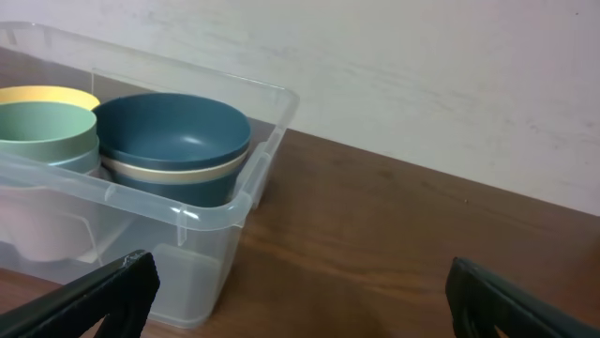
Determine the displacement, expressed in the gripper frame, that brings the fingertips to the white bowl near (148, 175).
You'd move 12.6cm to the left, 4.1cm down and 15.7cm forward.

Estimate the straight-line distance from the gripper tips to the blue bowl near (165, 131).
roughly 34.0cm

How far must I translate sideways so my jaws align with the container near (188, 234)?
Maybe 6.1cm to the left.

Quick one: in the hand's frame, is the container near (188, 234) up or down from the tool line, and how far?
In the gripper's own frame, the vertical correction needed to align with the container near (188, 234) is 3.4cm down.

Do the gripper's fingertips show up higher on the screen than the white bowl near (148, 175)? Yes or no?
No.

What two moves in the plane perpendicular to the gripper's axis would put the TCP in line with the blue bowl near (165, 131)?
To center the blue bowl near (165, 131) on the tool axis, the gripper moves 16.7cm to the left and 4.6cm down.

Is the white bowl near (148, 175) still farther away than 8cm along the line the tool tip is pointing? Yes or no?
Yes.

